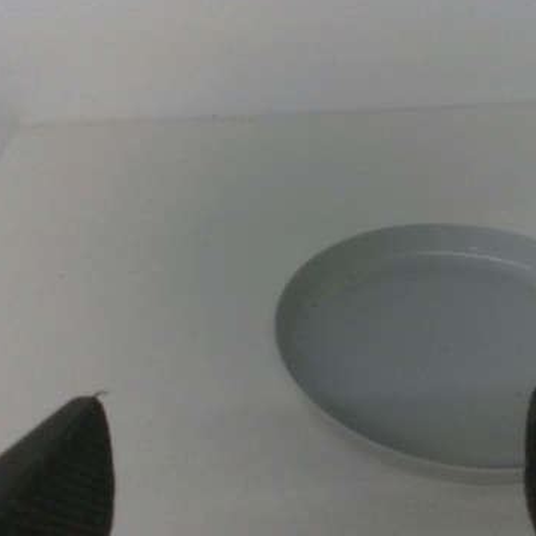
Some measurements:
Query: Euclidean distance, fingertips → the light grey bowl at pixel (438, 315)? (Unit: centimetres)
Result: Close to 26.2 centimetres.
